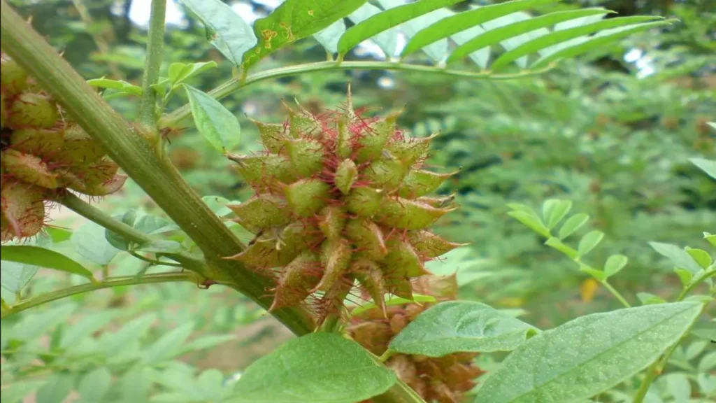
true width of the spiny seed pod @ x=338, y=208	4.1 centimeters
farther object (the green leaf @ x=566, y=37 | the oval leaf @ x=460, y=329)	the green leaf
